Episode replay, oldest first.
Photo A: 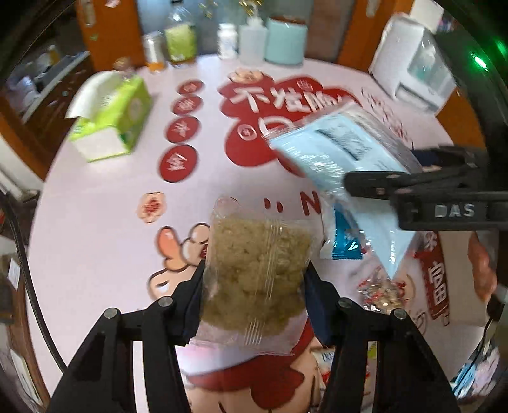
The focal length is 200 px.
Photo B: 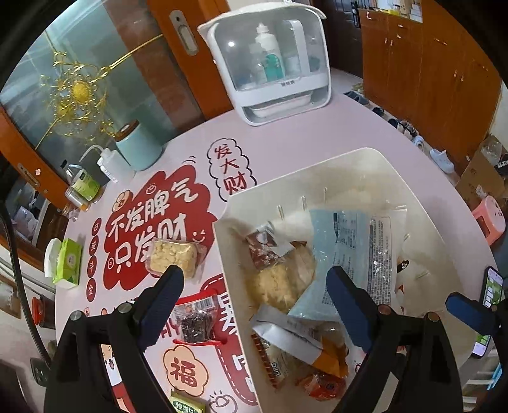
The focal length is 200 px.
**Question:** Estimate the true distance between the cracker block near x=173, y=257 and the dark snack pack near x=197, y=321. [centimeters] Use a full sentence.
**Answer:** The cracker block near x=173, y=257 and the dark snack pack near x=197, y=321 are 10.7 centimeters apart.

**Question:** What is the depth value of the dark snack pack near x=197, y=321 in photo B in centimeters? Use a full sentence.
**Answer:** The dark snack pack near x=197, y=321 in photo B is at a depth of 24.2 centimeters.

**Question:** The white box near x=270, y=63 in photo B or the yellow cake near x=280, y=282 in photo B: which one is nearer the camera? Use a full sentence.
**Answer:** When the white box near x=270, y=63 in photo B and the yellow cake near x=280, y=282 in photo B are compared by distance to the camera, the closer is the yellow cake.

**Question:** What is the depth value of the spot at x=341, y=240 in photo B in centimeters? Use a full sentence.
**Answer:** From where the picture was taken, the spot at x=341, y=240 in photo B is about 19.7 centimeters away.

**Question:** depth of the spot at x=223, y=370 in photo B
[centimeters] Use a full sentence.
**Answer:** Measured from the camera, the spot at x=223, y=370 in photo B is 20.7 centimeters away.

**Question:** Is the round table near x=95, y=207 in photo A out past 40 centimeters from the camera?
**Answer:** Nope

